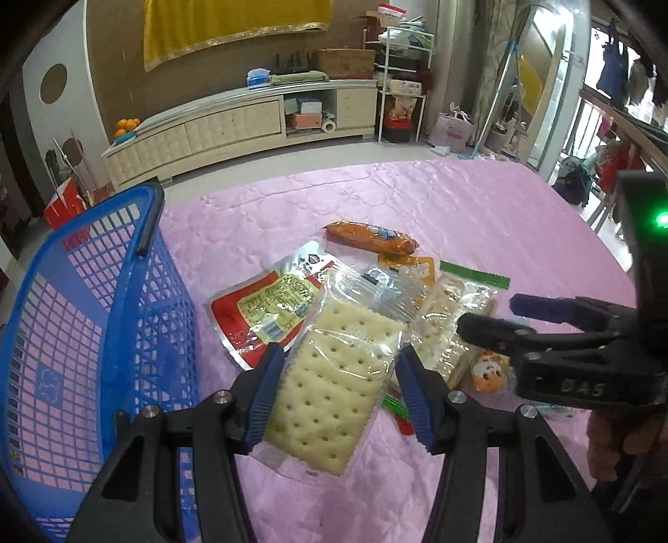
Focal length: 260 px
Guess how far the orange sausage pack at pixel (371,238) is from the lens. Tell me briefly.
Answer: Approximately 26.9 centimetres.
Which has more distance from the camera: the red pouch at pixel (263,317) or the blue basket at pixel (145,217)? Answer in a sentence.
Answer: That's the red pouch.
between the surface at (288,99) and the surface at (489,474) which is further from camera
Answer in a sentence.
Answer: The surface at (288,99) is further away.
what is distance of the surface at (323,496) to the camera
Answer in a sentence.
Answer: The camera is 13.9 centimetres from the surface at (323,496).
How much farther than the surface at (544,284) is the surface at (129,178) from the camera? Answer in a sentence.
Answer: It's 79.5 centimetres farther away.
